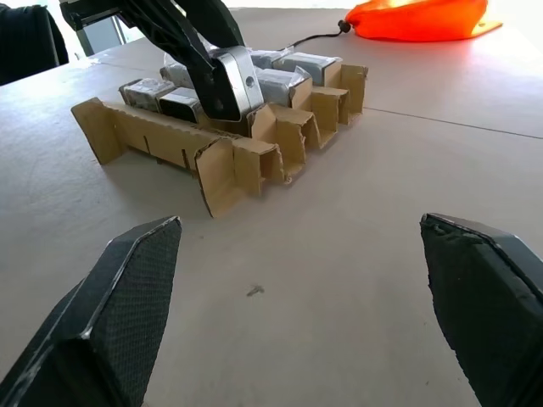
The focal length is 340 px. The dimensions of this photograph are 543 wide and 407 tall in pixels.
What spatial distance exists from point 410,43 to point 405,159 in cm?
25.8

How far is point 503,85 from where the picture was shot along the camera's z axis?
290 mm

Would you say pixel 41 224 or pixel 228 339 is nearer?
pixel 228 339

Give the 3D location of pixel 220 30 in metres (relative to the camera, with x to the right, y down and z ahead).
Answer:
(-0.031, -0.109, 0.215)

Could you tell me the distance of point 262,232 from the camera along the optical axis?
19.5cm

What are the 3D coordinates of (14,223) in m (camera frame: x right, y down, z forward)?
(-0.175, 0.016, 0.229)

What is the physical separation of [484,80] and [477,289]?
0.30m

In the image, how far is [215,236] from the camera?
0.646ft

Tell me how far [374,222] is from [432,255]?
0.10m

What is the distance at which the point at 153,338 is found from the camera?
0.08 metres

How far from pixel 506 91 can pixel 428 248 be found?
26.4 centimetres

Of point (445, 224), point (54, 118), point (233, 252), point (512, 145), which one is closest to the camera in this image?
point (445, 224)

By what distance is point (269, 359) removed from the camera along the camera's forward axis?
136mm

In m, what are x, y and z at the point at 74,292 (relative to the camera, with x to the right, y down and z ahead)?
(-0.038, 0.018, 0.064)

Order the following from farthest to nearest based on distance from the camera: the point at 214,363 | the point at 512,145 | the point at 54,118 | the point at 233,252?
the point at 54,118
the point at 512,145
the point at 233,252
the point at 214,363

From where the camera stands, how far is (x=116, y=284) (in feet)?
0.20

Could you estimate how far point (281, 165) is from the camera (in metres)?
0.21

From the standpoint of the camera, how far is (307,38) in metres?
0.48

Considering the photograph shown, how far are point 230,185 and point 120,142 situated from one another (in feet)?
0.43

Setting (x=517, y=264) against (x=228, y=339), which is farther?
(x=228, y=339)

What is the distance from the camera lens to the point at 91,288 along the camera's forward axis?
6.2cm

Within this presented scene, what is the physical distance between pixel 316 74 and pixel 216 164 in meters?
0.12

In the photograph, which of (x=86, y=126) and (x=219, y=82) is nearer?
(x=219, y=82)
